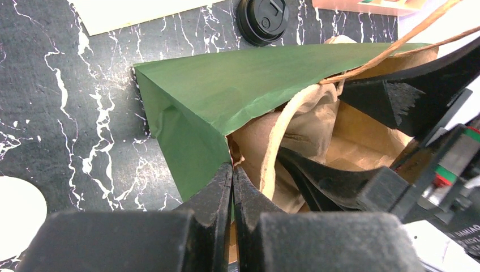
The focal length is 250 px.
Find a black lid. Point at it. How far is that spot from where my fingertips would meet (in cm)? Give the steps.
Where the fingertips would meet: pixel (231, 167), depth: about 14.9 cm
Black lid: pixel (262, 14), depth: about 39.3 cm
Ahead = object depth - fingertip depth = 39.3 - 14.9 = 24.4 cm
Right of the fingertips: about 4.6 cm
Down from the fingertips: about -21.8 cm
Straight-line distance = sqrt(ahead^2 + right^2 + down^2) = sqrt(24.4^2 + 4.6^2 + (-21.8)^2) = 33.0 cm
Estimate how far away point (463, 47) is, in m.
0.142
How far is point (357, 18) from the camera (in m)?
0.555
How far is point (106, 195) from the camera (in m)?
0.348
